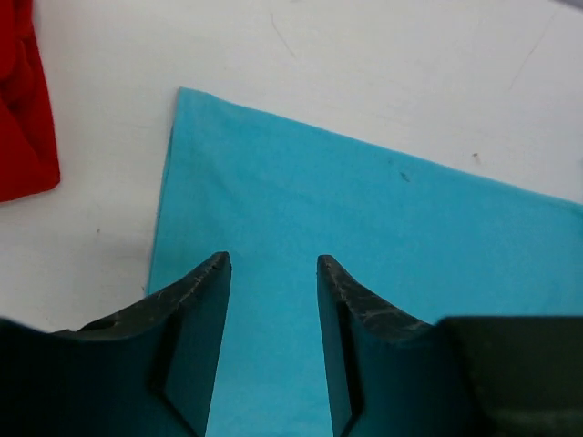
From the camera's viewpoint, the farther of the spot at pixel (17, 174) and the spot at pixel (260, 19) is the spot at pixel (260, 19).
The spot at pixel (189, 39) is at a depth of 26.2 centimeters.
The camera depth at the spot at pixel (301, 127) is 27.4 centimeters.
From where the picture was taken, the spot at pixel (80, 356) is about 4.7 centimeters away.
Relative to the camera, the spot at pixel (49, 267) sits at a depth of 23.3 centimeters.
The actual distance between the spot at pixel (49, 267) and the spot at pixel (260, 19) is close to 23.4 centimeters.
